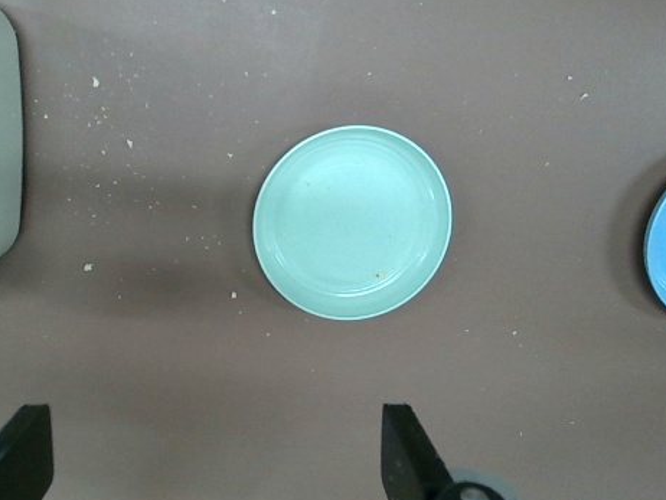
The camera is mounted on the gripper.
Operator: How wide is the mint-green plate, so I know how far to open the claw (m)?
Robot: Approx. 0.197 m
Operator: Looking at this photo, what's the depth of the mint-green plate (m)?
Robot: Approx. 0.563 m
